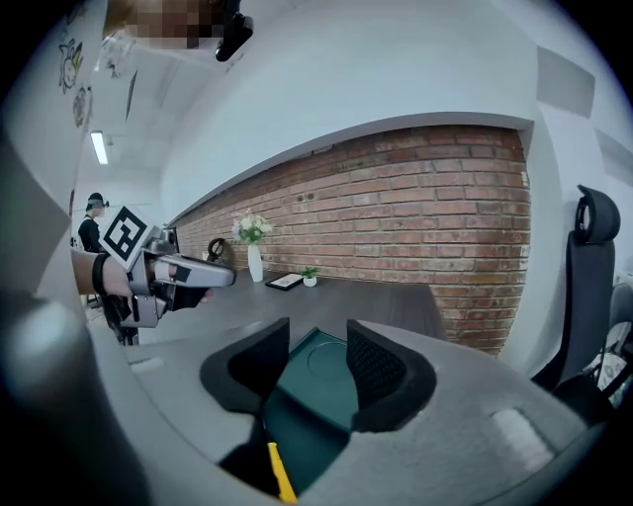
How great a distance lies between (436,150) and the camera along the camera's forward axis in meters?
0.44

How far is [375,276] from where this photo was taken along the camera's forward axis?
0.67m

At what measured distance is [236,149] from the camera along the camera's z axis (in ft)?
2.61

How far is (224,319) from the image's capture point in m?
0.44

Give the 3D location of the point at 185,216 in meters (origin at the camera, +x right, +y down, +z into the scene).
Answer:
(-1.986, -0.471, 1.810)

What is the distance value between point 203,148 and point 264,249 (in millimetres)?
1159

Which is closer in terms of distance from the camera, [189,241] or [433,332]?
[433,332]

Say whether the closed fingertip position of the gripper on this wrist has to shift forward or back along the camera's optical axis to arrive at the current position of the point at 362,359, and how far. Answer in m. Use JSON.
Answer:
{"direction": "back", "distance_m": 0.029}

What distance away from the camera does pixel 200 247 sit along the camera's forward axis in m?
1.64

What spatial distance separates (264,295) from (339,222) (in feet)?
1.58

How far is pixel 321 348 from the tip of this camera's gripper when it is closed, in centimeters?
18.8

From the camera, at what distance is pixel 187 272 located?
151 millimetres

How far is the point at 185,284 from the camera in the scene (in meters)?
0.15

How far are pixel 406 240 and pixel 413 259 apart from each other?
88 mm

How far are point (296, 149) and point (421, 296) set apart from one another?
824mm

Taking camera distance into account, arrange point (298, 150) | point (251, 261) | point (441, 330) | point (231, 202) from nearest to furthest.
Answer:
point (441, 330)
point (298, 150)
point (251, 261)
point (231, 202)

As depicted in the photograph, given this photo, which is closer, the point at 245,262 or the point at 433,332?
the point at 433,332

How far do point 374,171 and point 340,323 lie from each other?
610 millimetres

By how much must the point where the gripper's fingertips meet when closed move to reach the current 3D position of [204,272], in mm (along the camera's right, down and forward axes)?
(-136, -22, 56)

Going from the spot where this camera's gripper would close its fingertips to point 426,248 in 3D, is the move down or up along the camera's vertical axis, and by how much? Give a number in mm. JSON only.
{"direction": "up", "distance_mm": 51}

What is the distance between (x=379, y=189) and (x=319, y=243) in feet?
1.28

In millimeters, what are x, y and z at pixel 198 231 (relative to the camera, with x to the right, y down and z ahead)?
(-1498, -207, 1597)

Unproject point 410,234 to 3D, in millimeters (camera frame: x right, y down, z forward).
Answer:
(390, -56, 562)

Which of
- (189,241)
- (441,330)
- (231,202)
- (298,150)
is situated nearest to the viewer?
(441,330)

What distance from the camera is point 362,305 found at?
0.48 m

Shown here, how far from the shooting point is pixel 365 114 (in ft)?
1.42

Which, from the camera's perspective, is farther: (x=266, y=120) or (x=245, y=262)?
(x=245, y=262)
